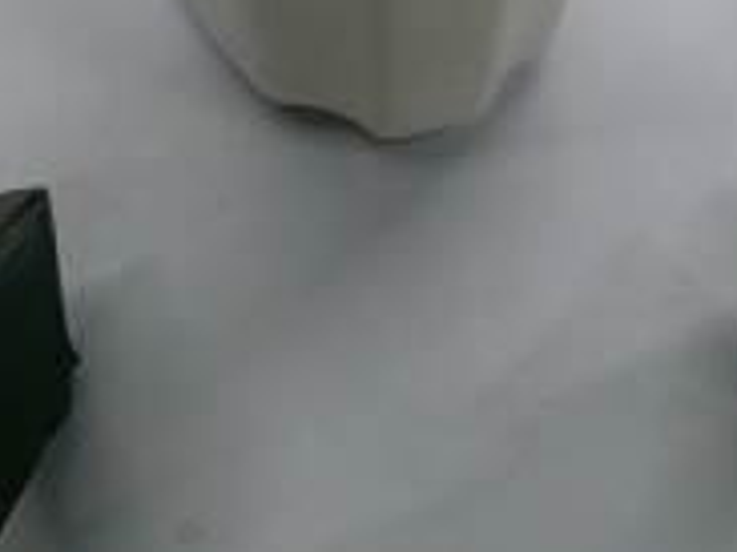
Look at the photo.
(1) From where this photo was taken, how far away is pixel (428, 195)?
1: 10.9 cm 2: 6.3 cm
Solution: 1
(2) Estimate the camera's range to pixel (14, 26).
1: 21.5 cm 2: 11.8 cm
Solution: 2
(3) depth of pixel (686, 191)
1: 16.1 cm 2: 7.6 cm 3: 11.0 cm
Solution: 3
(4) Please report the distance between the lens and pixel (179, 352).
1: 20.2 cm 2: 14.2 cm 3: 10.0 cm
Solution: 3
